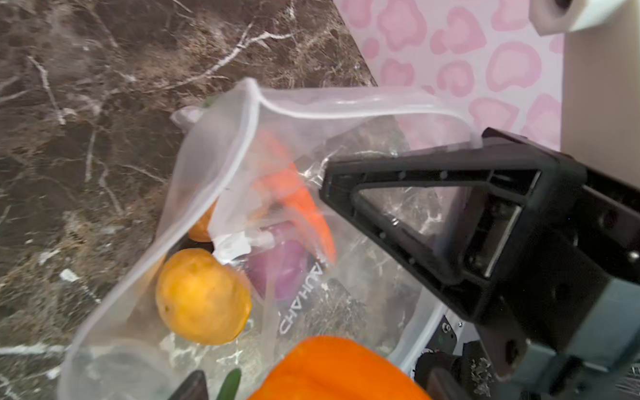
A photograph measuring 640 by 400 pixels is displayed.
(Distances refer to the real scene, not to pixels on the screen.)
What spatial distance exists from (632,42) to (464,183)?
0.061 m

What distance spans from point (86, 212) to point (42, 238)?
1.25 inches

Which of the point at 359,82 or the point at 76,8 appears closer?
the point at 76,8

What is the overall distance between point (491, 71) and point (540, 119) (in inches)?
3.98

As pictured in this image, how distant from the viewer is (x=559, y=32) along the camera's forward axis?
0.115 meters

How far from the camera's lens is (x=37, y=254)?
9.09 inches

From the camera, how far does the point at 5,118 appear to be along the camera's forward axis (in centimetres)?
23.6

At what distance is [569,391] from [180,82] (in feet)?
1.170

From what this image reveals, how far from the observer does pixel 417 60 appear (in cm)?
56.3

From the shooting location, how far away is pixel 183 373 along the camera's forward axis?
0.877 feet

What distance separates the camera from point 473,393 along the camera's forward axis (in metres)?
0.326

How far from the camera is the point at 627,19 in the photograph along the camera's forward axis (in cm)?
10.0

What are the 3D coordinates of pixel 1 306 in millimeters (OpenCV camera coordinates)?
(-215, 67, 214)

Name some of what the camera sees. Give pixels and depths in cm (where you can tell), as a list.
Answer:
- yellow-orange round (202, 297): 22.5 cm
- clear zip-top bag (214, 153)
- purple onion (277, 264)

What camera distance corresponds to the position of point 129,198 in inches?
10.86

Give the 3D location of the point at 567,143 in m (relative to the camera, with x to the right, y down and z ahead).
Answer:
(0.103, -0.022, 0.137)

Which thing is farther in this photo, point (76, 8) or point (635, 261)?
point (76, 8)

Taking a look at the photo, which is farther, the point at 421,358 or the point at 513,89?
the point at 513,89
